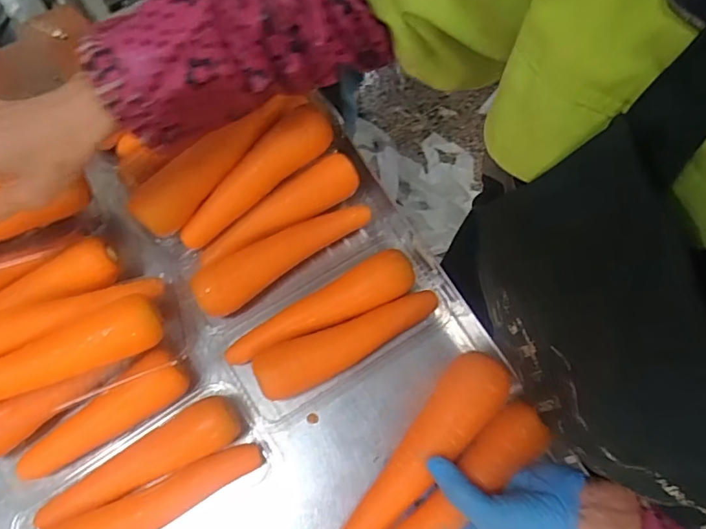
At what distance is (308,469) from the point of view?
47.4 centimetres

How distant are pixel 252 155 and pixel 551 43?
0.33 meters

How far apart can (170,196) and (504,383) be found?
0.34 metres

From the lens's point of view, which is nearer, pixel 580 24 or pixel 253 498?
pixel 580 24

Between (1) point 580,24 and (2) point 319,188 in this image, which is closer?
(1) point 580,24

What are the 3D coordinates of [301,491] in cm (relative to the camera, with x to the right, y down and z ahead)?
(-4.9, 21.3, 46.8)

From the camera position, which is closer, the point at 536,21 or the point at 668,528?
the point at 536,21

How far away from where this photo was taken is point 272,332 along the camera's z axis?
1.610 feet

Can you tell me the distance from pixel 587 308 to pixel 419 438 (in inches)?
7.59

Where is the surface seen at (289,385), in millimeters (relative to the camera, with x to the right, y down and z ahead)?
(-59, 112, 466)

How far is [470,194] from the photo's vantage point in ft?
4.86

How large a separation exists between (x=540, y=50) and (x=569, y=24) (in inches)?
0.59

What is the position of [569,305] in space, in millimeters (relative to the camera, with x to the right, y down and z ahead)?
(116, 23, 288)

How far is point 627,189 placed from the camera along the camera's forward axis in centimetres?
23.2

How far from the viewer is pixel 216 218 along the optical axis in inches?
19.89

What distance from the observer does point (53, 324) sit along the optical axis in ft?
1.41

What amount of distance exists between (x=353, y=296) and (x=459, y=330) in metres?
0.12

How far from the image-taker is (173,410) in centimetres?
47.6

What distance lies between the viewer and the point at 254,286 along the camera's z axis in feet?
1.63

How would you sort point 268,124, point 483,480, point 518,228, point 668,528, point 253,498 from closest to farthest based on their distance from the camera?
point 518,228, point 668,528, point 483,480, point 253,498, point 268,124

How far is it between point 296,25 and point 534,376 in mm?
291

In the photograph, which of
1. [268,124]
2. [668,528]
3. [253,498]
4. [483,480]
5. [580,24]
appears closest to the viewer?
[580,24]

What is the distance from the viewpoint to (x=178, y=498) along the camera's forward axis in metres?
0.43
